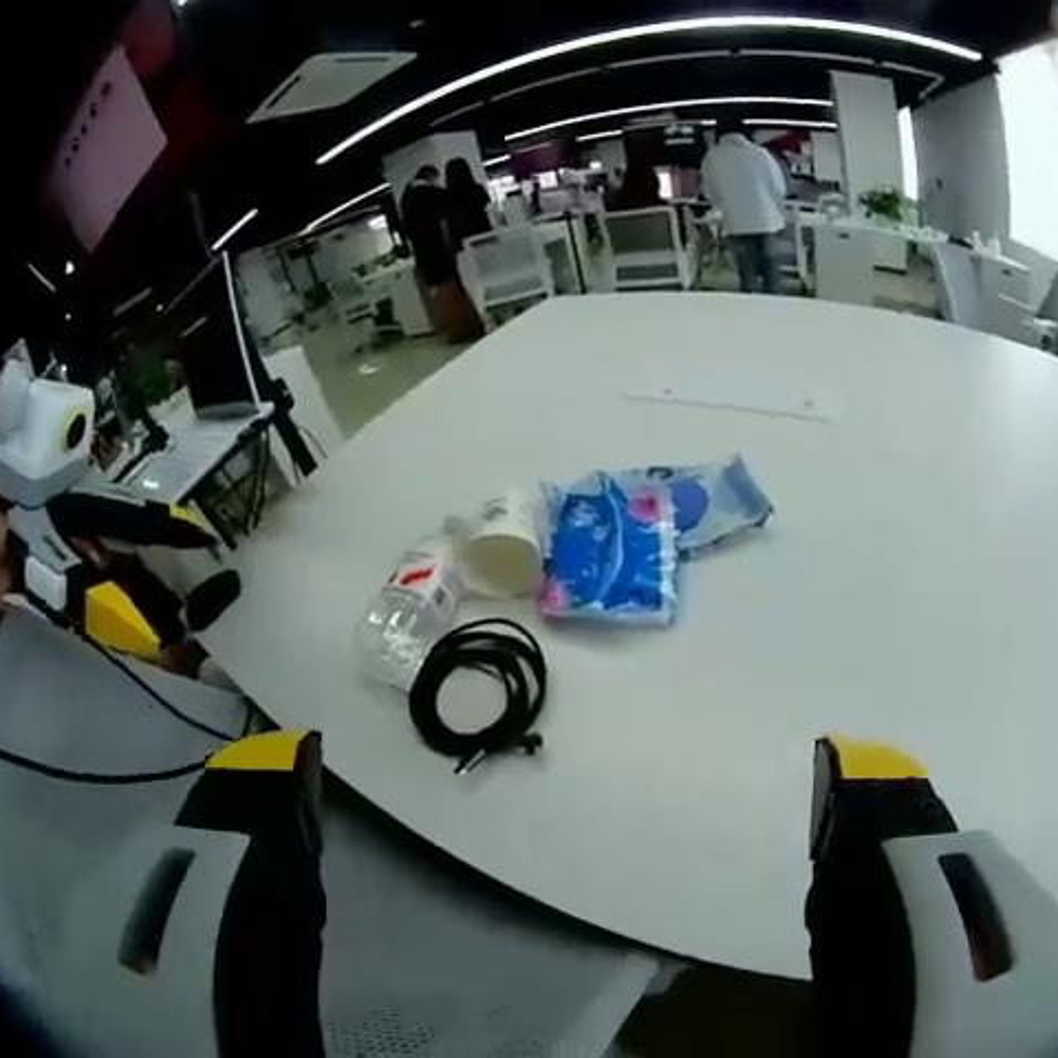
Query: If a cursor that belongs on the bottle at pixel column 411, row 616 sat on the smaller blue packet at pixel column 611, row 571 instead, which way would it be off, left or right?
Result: right
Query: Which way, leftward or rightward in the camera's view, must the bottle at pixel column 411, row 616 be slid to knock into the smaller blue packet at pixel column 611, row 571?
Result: rightward
